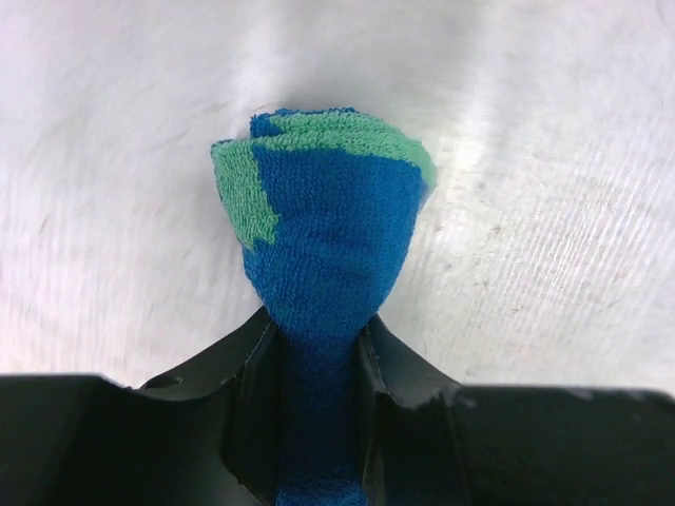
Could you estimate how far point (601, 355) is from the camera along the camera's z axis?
0.199 meters

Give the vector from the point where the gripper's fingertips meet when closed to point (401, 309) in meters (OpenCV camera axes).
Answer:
(0.034, 0.006, 0.035)

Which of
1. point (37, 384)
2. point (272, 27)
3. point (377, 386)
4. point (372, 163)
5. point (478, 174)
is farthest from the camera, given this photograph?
point (478, 174)

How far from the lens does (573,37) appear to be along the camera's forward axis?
0.154 m

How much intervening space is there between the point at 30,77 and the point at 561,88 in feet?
0.647

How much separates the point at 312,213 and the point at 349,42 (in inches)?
3.21

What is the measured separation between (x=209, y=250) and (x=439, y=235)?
0.314 ft

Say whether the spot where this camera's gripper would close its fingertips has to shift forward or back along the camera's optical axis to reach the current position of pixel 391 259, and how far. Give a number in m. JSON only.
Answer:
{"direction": "back", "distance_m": 0.037}

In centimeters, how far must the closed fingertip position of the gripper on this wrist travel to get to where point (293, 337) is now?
4.1

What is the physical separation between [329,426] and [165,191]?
110 mm

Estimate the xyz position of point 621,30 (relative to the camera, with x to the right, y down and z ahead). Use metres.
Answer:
(0.108, -0.086, 0.154)

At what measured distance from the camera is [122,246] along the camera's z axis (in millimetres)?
167

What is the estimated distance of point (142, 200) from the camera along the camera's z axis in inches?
6.39

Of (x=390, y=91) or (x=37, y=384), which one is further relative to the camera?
(x=390, y=91)

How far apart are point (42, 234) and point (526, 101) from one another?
198 millimetres

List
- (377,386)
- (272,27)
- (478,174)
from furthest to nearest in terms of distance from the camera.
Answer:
1. (478,174)
2. (272,27)
3. (377,386)

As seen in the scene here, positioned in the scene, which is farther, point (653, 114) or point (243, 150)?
point (653, 114)

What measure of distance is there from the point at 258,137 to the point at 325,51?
5.9cm

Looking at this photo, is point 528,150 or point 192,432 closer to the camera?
point 192,432

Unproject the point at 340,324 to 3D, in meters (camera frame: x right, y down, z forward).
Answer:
(0.001, 0.017, 0.108)

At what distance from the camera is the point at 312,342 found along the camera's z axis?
4.25 inches

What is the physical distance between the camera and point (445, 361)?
194 mm

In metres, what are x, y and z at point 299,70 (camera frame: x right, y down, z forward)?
(-0.013, -0.069, 0.152)

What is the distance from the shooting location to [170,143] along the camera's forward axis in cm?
15.6

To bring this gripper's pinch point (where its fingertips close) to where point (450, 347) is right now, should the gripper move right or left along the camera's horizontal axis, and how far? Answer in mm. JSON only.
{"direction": "right", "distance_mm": 59}

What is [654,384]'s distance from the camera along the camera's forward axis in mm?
207

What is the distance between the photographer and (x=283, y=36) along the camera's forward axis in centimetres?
14.8
